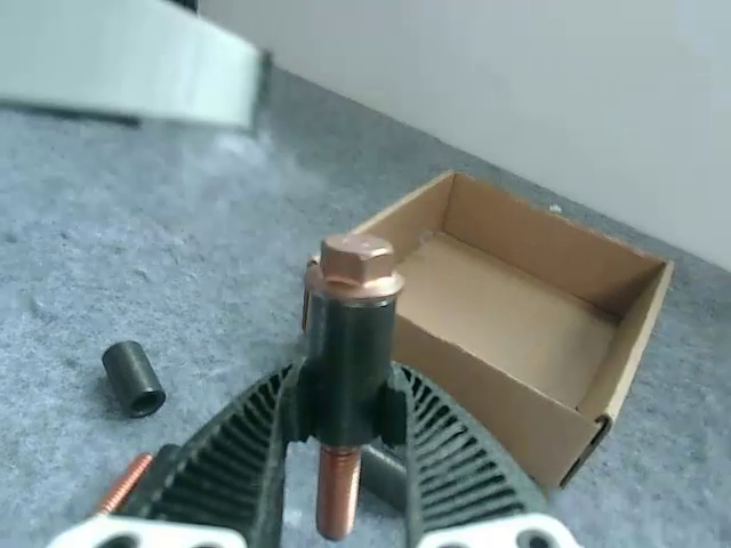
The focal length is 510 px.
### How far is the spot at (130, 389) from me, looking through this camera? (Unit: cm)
22.2 cm

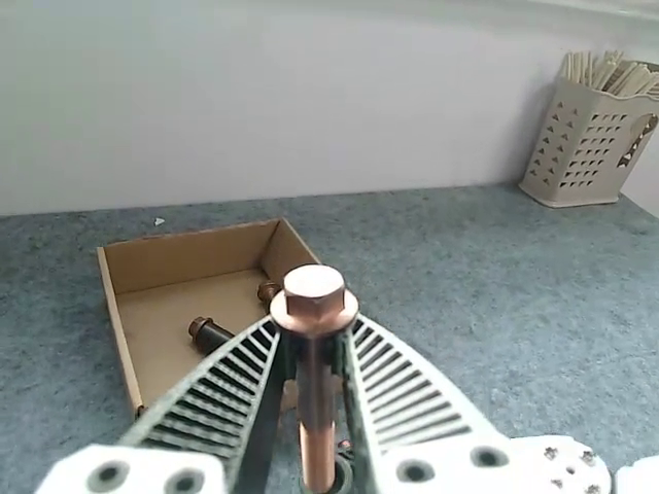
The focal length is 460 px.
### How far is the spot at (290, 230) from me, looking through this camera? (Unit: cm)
39.8 cm

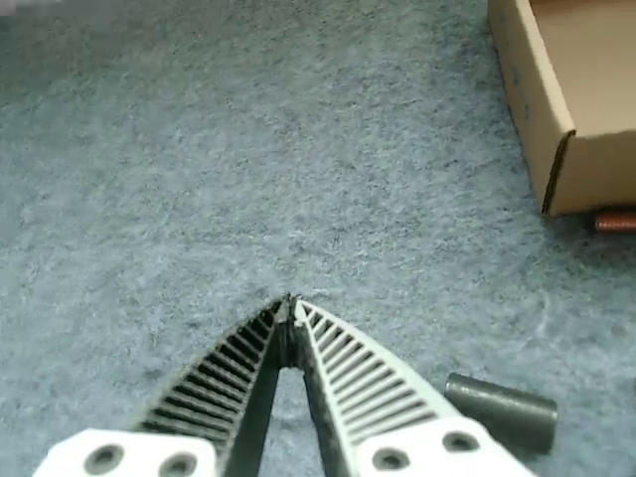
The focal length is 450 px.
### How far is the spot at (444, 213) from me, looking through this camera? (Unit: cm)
20.7 cm

